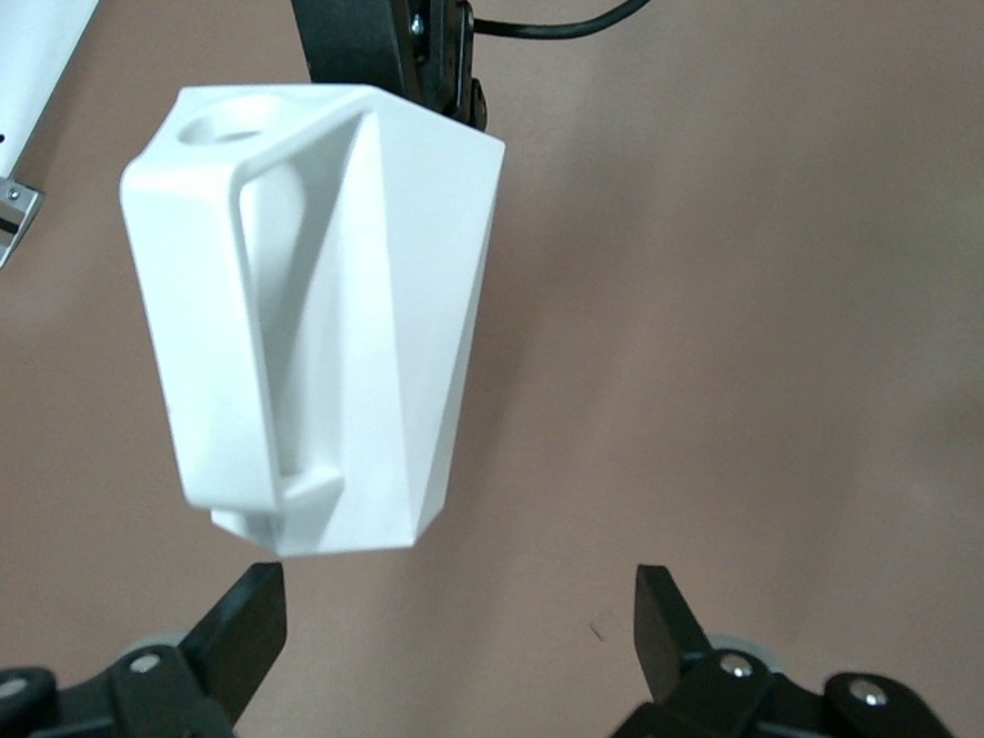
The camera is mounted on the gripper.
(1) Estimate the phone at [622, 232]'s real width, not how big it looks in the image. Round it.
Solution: no phone visible
